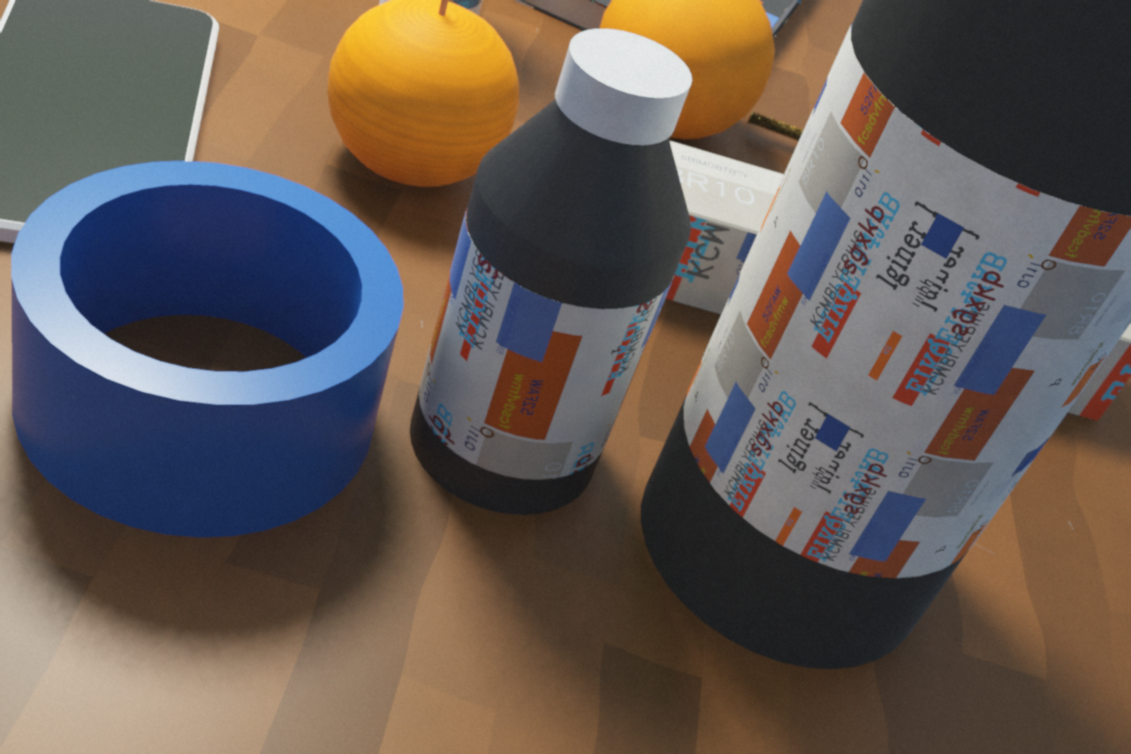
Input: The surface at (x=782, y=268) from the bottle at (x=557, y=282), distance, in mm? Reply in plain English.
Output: The distance from the surface at (x=782, y=268) to the bottle at (x=557, y=282) is 54 mm.
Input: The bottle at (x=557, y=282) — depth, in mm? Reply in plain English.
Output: Along the camera's viewing axis, the bottle at (x=557, y=282) is 321 mm out.
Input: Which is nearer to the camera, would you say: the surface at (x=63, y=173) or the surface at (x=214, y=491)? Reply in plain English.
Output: Depth-wise, of the surface at (x=63, y=173) and the surface at (x=214, y=491), the nearer is the surface at (x=214, y=491).
